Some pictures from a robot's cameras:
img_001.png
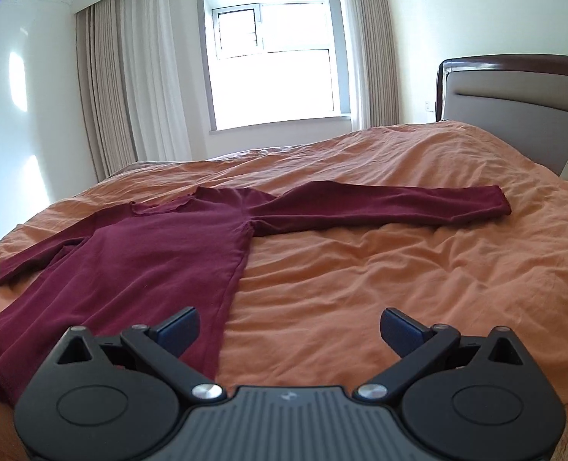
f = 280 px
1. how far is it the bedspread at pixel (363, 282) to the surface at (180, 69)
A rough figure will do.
~3.0 m
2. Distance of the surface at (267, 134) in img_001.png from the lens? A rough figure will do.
~2.8 m
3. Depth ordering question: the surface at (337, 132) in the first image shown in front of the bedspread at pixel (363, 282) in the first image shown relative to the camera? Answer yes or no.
no
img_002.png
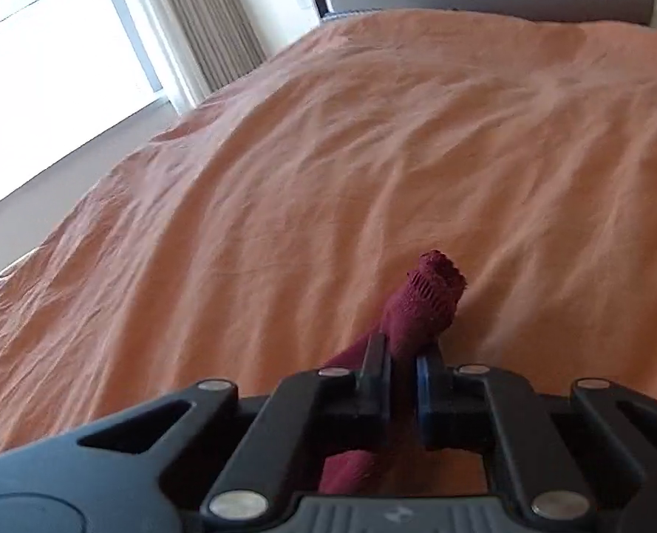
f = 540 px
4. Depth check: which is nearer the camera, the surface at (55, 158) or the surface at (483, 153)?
the surface at (483, 153)
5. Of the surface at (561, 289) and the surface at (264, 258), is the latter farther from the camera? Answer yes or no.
yes
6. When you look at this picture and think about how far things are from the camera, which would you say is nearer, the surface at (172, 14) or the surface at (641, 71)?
the surface at (641, 71)
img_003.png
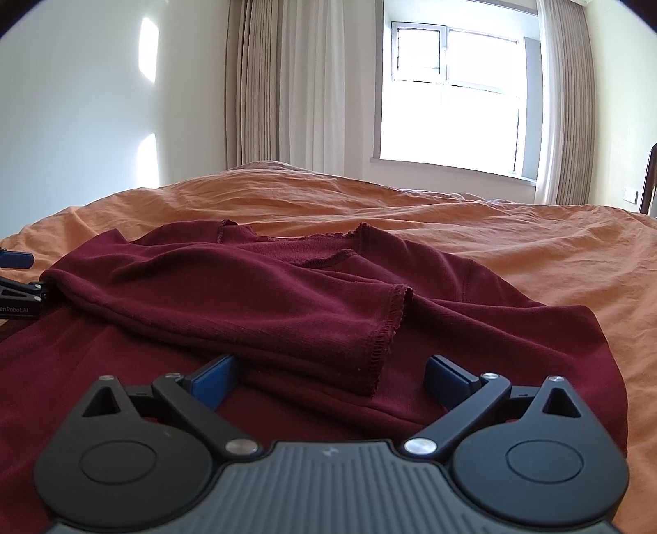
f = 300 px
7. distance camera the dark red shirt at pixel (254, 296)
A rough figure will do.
~0.2 m
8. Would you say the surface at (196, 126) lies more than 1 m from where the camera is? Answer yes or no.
yes
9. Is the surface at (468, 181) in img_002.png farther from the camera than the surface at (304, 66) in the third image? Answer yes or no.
no
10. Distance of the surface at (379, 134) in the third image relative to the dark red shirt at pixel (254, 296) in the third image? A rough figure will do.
~2.6 m
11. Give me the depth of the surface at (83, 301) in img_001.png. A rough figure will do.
~0.3 m
